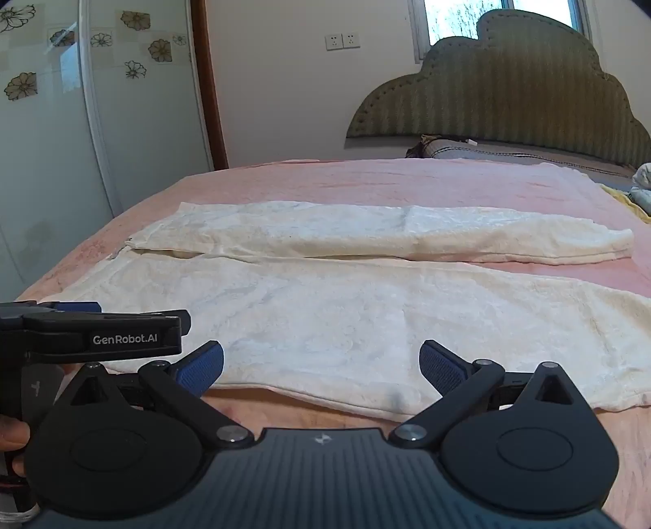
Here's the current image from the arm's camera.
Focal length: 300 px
Question: distance camera point x=130, y=78
(A) 0.46 metres
(B) 0.23 metres
(C) 0.90 metres
(D) 0.12 metres
Answer: C

Question: What's the depth of point x=191, y=344 in this frame?
(A) 0.55 metres
(B) 0.37 metres
(C) 0.26 metres
(D) 0.80 metres
Answer: C

Question: Can you tell how much farther the camera is from point x=272, y=22 than from point x=403, y=317?
(A) 0.43 metres
(B) 0.89 metres
Answer: B

Question: From point x=529, y=132, how far is point x=504, y=271?
(A) 1.33 metres
(B) 0.82 metres
Answer: A

Question: what depth is point x=168, y=182 at
(A) 0.62 metres
(B) 1.27 metres
Answer: B

Question: Which one is more distant from the lens: point x=529, y=132 or point x=504, y=271?
(A) point x=529, y=132
(B) point x=504, y=271
Answer: A

